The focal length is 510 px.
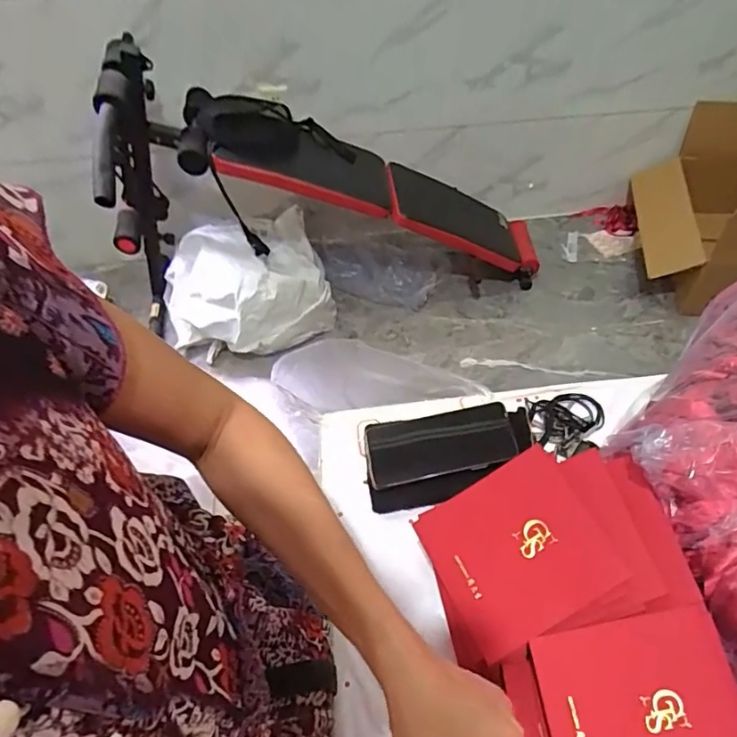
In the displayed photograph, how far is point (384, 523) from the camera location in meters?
0.557

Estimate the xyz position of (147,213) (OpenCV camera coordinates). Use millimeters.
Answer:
(-614, -424, 1759)

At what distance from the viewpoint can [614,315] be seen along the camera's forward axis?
1690 millimetres

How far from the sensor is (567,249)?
1.864 metres

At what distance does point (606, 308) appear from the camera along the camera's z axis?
1717 mm

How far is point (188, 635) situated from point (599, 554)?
305mm

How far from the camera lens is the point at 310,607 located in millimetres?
437

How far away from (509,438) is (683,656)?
0.926 feet

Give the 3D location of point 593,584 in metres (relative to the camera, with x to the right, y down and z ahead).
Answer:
(0.184, 0.175, 0.366)

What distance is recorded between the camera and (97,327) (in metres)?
0.296

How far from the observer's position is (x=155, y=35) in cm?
165.1

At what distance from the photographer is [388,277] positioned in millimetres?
1910

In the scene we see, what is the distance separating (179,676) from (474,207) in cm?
179.7

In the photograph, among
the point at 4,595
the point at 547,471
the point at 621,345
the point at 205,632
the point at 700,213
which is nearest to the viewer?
the point at 4,595

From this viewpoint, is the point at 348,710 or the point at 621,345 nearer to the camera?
the point at 348,710

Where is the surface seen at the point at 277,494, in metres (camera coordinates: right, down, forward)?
(-0.058, 0.088, 0.353)

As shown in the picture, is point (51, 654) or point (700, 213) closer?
point (51, 654)

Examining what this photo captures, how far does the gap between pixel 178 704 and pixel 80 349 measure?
0.178 m

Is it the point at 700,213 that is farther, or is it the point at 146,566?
the point at 700,213

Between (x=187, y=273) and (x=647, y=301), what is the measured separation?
4.929 feet

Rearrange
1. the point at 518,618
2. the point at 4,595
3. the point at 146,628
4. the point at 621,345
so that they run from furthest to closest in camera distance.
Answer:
the point at 621,345, the point at 518,618, the point at 146,628, the point at 4,595

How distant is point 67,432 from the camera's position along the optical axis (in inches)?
9.58

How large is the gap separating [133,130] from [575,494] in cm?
159.7
